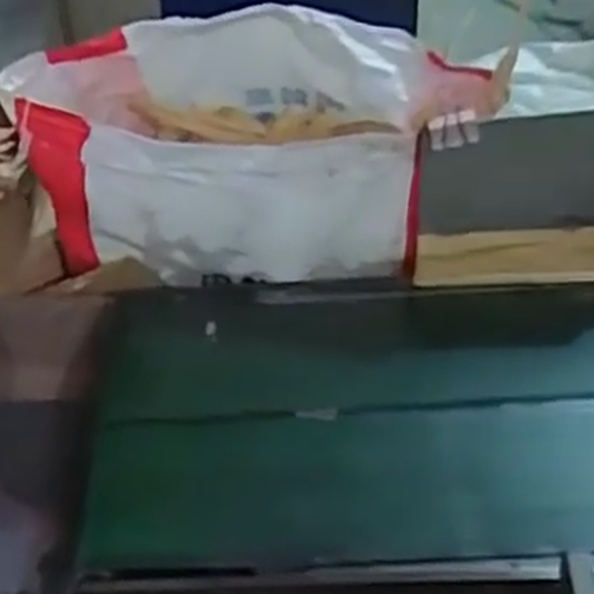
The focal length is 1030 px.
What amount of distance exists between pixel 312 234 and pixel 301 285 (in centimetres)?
5.6

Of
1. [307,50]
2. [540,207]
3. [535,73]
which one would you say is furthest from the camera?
[535,73]

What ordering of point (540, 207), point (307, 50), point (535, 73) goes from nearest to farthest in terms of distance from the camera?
1. point (540, 207)
2. point (307, 50)
3. point (535, 73)

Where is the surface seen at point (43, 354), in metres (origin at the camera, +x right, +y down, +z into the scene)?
(-0.273, 0.062, 1.094)

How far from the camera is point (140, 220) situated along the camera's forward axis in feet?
3.20

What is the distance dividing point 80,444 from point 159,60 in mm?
428

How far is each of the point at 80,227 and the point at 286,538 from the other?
16.01 inches

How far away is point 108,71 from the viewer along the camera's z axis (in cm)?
105.9

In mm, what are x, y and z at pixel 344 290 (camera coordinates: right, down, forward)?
(45, -6, 1003)

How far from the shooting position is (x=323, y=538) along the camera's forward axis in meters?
0.79

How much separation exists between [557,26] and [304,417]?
175.2 cm

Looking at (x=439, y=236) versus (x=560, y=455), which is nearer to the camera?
(x=560, y=455)

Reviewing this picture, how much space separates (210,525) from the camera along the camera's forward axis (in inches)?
31.29

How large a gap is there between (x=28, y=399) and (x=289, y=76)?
452mm

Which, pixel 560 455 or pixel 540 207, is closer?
pixel 560 455

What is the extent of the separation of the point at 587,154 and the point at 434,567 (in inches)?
15.25

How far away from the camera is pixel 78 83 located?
1.06 metres

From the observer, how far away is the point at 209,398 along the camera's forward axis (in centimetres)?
89.4

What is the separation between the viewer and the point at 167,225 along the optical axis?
97.9 centimetres

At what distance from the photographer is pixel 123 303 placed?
3.285 ft

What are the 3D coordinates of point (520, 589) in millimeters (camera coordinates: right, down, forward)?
(157, 207, 751)

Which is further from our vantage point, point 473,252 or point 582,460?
point 473,252

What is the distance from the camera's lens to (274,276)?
102.2 centimetres
